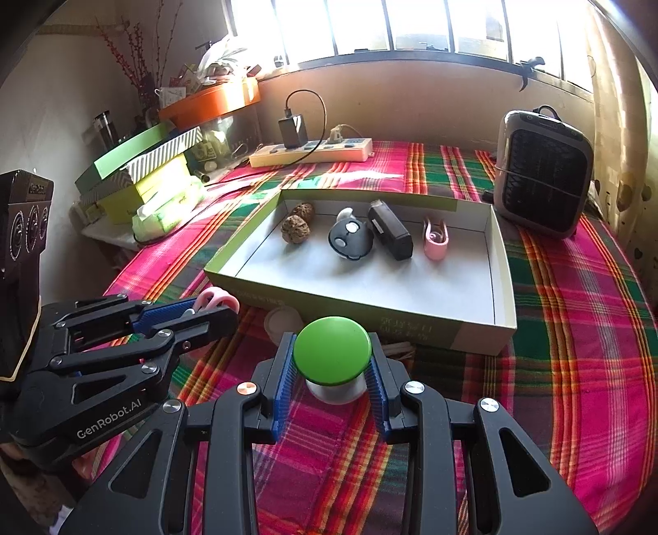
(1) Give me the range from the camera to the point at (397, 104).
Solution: About 47.0 cm.
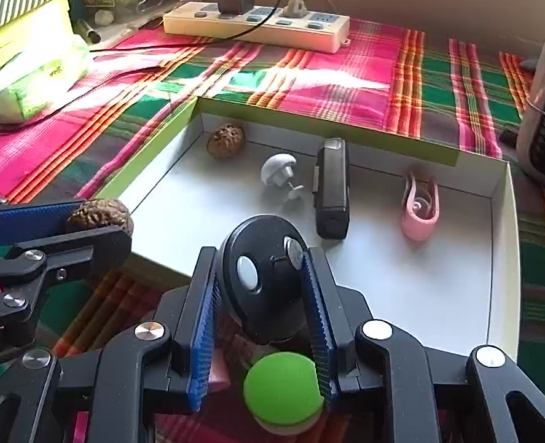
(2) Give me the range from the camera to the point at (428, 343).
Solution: About 18.2 cm.
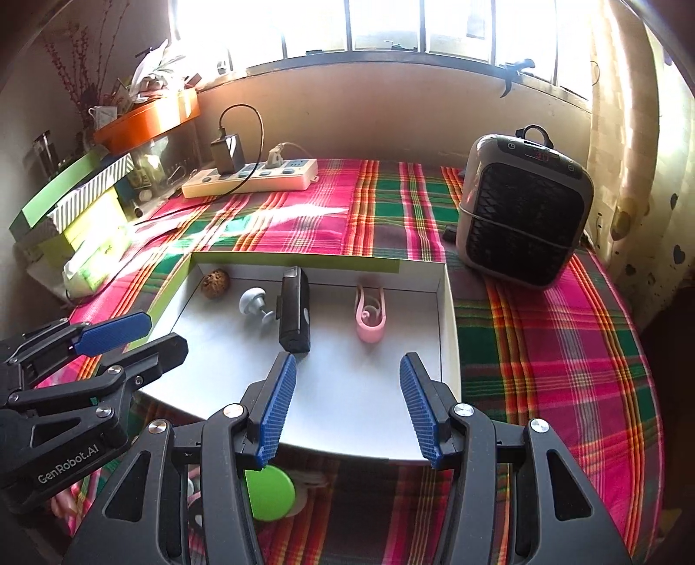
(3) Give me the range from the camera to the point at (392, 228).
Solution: About 29.2 cm.
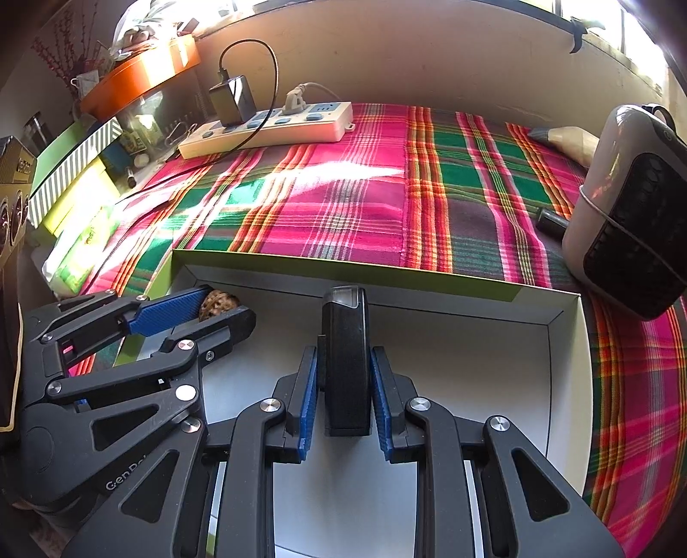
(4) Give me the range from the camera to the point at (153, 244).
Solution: About 21.1 cm.
